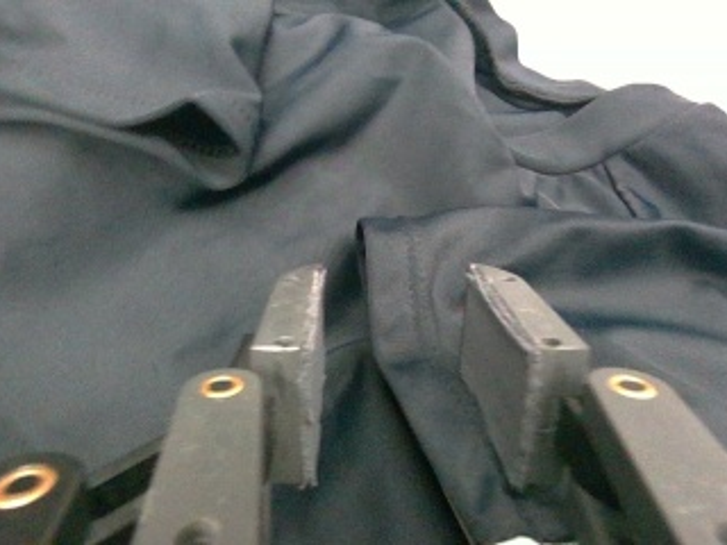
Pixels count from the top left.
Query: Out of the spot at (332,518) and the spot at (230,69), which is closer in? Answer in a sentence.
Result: That's the spot at (332,518).
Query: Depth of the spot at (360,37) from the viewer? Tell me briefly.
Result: 161 mm, roughly.
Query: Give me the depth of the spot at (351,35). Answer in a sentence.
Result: It's roughly 162 mm from the lens.
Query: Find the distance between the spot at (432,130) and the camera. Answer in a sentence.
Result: It's roughly 151 mm from the lens.
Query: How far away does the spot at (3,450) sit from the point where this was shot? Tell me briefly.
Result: Somewhere near 93 mm.
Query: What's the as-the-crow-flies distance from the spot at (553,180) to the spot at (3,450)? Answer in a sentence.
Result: It's about 167 mm.
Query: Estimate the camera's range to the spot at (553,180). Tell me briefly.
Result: Depth: 168 mm.
